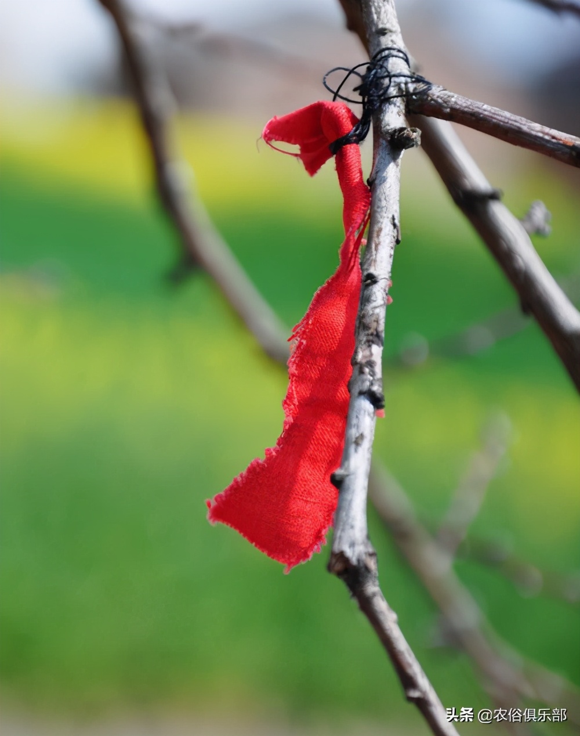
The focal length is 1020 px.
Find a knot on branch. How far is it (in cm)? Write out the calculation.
Location: (376, 90)
Endpoints: (329, 146), (406, 54)
Apparent span = sqrt((406 - 329)^2 + (146 - 54)^2) = 120 px
Actual span: about 2.6 cm
Depth = focal length * actual span / apparent span = 1020 * 2.6 / 120 = 22.1 cm
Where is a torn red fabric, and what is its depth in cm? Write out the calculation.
Location: (314, 367)
Endpoints: (288, 569), (343, 105)
Apparent span = sqrt((343 - 288)^2 + (569 - 105)^2) = 467 px
Actual span: about 10.4 cm
Depth = focal length * actual span / apparent span = 1020 * 10.4 / 467 = 22.7 cm
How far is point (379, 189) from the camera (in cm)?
20.4
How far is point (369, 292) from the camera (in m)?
0.19
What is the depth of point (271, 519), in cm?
22.9
